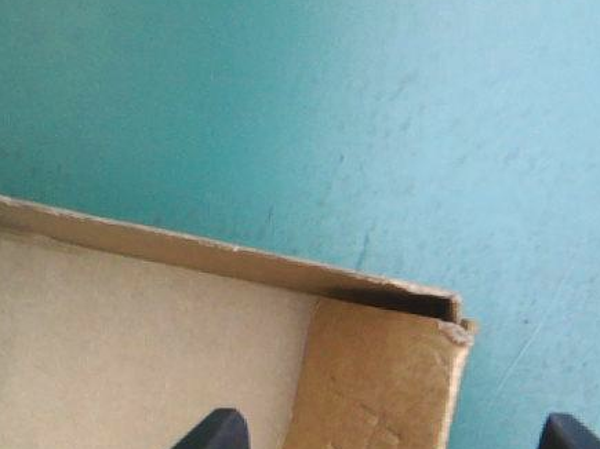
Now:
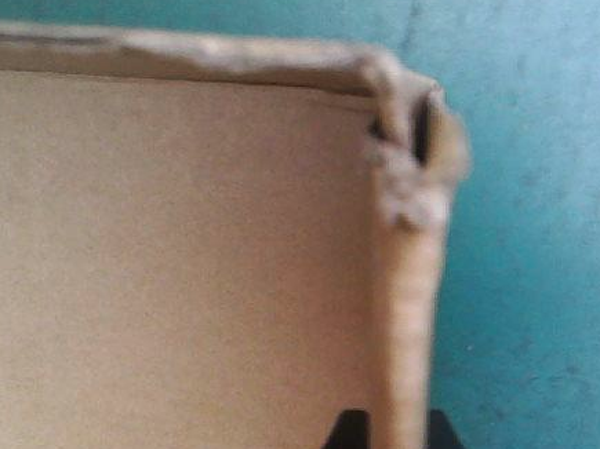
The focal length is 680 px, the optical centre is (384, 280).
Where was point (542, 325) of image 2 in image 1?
hidden
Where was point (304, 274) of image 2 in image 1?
[291, 402]
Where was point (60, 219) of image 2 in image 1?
[158, 368]
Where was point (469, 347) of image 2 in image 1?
hidden
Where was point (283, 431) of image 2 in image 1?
out of view
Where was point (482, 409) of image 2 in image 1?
out of view
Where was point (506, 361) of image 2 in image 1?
out of view
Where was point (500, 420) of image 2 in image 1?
out of view
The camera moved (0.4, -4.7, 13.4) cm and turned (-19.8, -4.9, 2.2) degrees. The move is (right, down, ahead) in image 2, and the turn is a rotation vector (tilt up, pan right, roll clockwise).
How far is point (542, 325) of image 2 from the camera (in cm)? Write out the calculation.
Same point in image 1: hidden, so can't triangulate
Depth: about 16.1 cm
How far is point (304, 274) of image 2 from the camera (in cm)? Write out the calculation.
Same point in image 1: (291, 402)
Lens distortion: small
Corrected for the turn = (291, 402) rotated by (19.8, 4.9, -2.2) degrees = (351, 167)
Parallax in y = 167 - 274 = -107 px
Pixels from centre = 167 - 280 = -113 px
Depth = (focal length * move down - pixels from centre * move ahead) / parallax = (680 * (-4.7) - (-113) * 13.4) / (-107) = (-3196 - (-1514.2)) / (-107) = -1681.8 / (-107) = 15.7 cm
